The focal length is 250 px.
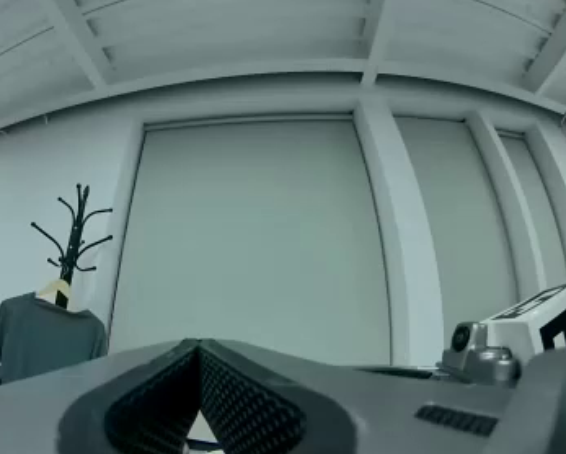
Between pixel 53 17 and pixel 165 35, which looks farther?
pixel 165 35

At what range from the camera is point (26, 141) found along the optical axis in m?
1.404

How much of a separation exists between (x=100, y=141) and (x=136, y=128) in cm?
30.2

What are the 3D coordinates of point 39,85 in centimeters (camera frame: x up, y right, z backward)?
(135.1, -208.7, -131.2)

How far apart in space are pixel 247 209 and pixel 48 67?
2.106 meters

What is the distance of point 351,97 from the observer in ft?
5.754

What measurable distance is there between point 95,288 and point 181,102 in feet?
4.730

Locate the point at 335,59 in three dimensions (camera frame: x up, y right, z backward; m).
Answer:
(1.144, 0.427, -1.594)

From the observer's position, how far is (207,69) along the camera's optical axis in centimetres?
148.4

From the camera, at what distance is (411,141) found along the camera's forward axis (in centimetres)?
182.7

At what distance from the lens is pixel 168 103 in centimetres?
158.8

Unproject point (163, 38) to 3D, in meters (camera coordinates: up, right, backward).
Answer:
(1.376, -0.749, -1.353)

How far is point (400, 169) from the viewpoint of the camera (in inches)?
62.13

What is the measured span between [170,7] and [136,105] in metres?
0.789

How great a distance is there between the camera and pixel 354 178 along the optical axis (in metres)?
1.729

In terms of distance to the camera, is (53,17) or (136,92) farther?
(136,92)

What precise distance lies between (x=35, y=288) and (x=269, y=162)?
184.1cm

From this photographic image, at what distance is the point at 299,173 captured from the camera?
5.556 feet

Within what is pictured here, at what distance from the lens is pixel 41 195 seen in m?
1.245

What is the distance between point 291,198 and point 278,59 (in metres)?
0.978

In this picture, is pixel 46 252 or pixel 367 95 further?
pixel 367 95
